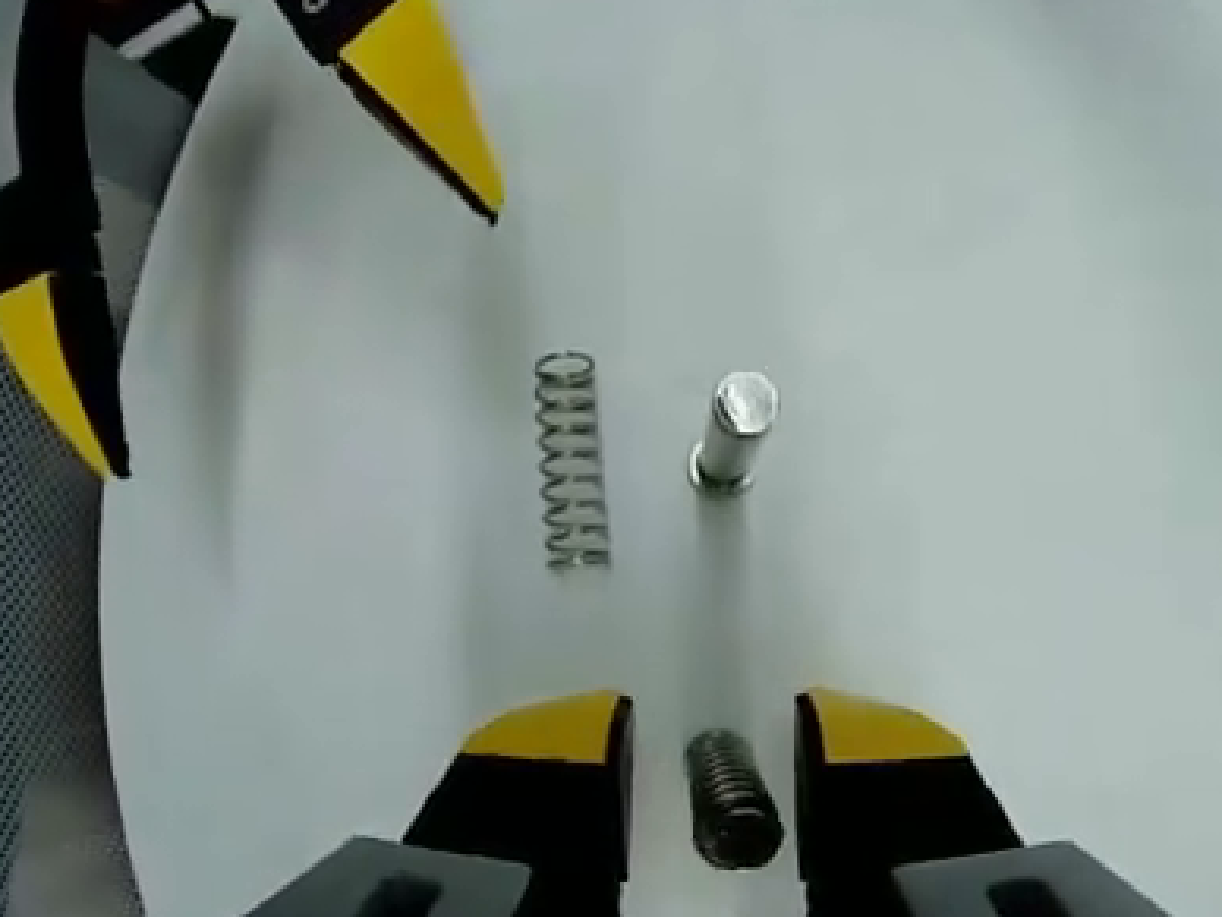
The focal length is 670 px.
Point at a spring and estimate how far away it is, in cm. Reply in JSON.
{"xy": [562, 379], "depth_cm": 16.9}
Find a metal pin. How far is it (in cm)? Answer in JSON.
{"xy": [744, 401], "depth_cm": 11.1}
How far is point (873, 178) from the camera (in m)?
0.194
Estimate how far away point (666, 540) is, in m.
0.160
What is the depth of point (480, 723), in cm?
14.5
